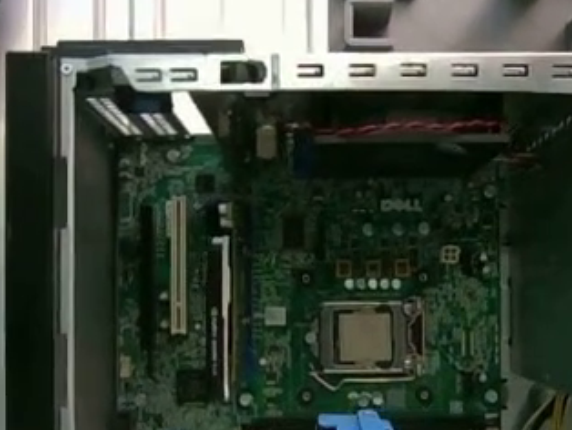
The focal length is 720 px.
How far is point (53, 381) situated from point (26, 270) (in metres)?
0.05

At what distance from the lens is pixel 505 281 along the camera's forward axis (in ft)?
1.51

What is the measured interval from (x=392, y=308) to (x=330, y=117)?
0.538ft

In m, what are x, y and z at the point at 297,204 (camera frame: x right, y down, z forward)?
(0.008, -0.006, 0.463)

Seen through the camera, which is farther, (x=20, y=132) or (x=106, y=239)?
(x=106, y=239)

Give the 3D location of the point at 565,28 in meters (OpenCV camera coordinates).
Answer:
(0.185, -0.123, 0.480)

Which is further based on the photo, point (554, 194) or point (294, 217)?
point (294, 217)

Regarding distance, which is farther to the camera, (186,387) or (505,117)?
(186,387)

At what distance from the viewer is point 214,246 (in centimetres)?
39.9

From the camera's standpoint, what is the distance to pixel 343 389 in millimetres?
447

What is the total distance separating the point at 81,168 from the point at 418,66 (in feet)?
0.52

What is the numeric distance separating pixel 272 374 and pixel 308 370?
2.3 cm

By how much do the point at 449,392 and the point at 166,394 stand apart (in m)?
0.18

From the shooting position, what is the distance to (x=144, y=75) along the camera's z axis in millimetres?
315

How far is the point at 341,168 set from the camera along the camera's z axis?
0.40 meters

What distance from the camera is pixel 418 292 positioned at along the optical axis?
0.45 meters

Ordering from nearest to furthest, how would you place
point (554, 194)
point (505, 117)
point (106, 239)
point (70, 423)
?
point (70, 423) → point (505, 117) → point (554, 194) → point (106, 239)

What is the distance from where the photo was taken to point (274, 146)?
1.451ft

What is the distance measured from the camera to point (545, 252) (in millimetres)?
392

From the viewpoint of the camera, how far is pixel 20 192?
1.019 feet

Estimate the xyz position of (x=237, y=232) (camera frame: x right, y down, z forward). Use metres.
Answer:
(-0.026, 0.010, 0.403)

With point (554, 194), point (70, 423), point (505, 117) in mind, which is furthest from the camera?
point (554, 194)

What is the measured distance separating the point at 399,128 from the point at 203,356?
8.30 inches
